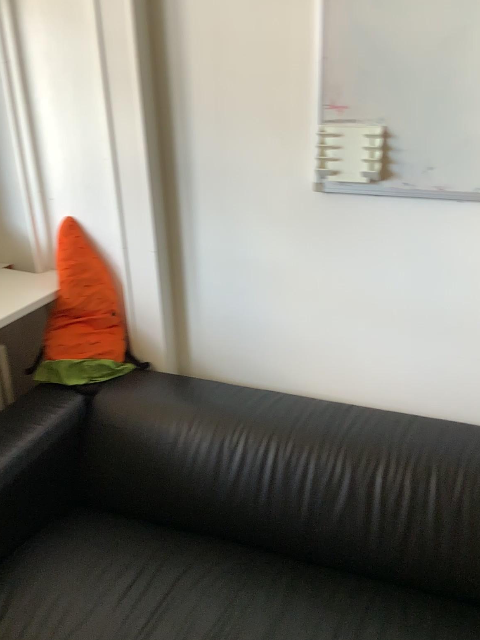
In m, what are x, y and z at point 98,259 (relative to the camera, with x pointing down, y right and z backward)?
(-0.18, -0.43, -2.00)

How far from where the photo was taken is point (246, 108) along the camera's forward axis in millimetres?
1668

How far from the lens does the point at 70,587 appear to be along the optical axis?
5.10ft

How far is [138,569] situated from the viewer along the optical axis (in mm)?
1617

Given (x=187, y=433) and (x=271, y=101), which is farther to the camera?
(x=187, y=433)

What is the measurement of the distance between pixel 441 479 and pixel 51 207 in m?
1.37

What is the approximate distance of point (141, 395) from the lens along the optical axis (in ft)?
6.17

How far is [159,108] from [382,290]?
0.78 m

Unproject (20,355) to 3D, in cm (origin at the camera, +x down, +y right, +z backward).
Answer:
(12, -76, -230)

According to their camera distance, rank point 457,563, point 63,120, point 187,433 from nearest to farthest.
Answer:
point 457,563 → point 187,433 → point 63,120

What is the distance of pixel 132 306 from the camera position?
2.03 metres

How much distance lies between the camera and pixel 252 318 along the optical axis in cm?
191

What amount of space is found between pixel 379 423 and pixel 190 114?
3.19 ft

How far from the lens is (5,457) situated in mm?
1684

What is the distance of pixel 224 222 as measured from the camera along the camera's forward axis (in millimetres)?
1822

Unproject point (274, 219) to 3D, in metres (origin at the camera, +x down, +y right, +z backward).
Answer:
(-0.27, 0.09, -1.75)

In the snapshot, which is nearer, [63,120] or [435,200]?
[435,200]

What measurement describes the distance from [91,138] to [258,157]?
512 millimetres

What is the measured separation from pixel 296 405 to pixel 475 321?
0.56 meters

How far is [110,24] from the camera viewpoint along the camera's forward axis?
1.67 m

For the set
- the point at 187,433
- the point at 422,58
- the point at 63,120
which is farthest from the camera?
the point at 63,120

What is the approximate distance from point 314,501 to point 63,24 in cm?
142

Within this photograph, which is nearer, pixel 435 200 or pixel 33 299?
pixel 435 200
